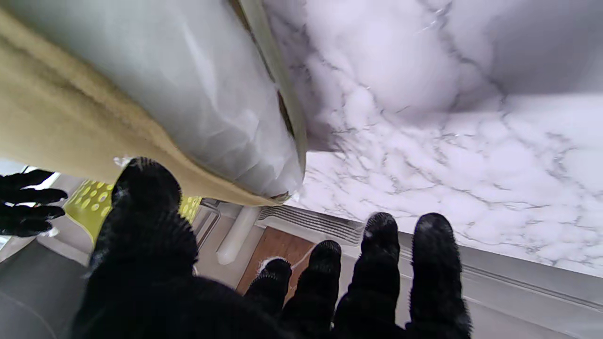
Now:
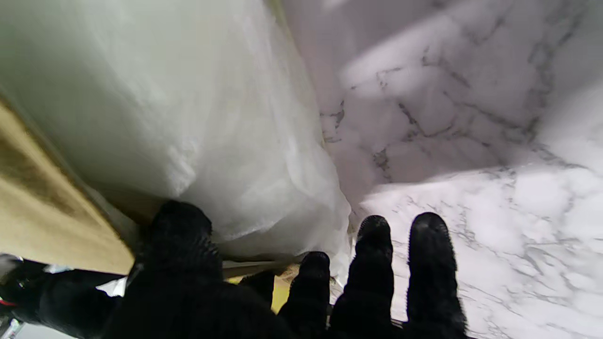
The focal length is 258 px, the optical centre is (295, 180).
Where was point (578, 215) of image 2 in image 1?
[350, 108]
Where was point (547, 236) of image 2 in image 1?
[340, 125]
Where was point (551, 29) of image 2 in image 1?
out of view
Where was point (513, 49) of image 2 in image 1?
out of view
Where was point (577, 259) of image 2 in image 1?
[361, 145]
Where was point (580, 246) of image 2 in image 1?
[358, 133]
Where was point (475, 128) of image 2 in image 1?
[274, 27]
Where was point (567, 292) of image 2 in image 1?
[364, 171]
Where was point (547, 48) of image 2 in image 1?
out of view
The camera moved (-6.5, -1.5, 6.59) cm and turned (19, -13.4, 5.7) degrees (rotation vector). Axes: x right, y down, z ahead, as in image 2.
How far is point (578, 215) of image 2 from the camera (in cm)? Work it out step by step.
In image 1: (350, 108)
Lens distortion: too large to triangulate
Depth ≈ 13.9 cm
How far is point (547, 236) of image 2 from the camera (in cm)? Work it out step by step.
In image 1: (340, 125)
Lens distortion: small
With the camera's turn undone = (340, 125) rotated by (-19, 13.4, -5.7) degrees = (403, 203)
Parallax in x = 403 - 547 = -144 px
Pixels from centre = 403 - 295 = 108 px
Depth = (focal length * move right - pixels from centre * move ahead) / parallax = (258 * (-6.5) - 108 * 6.59) / (-144) = (-1677 - 711.72) / (-144) = -2388.72 / (-144) = 16.6 cm
